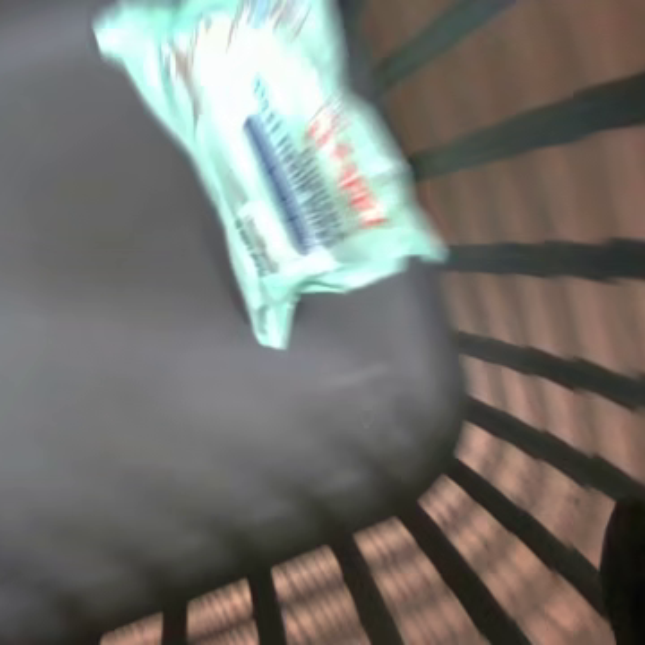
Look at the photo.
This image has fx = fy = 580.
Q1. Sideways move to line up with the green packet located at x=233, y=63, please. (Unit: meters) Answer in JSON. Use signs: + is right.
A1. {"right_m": -0.018}

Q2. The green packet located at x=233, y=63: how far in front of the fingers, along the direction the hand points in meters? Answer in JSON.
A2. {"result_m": 0.141}

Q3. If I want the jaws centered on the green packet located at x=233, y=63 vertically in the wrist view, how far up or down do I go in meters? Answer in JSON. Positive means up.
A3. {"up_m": 0.065}

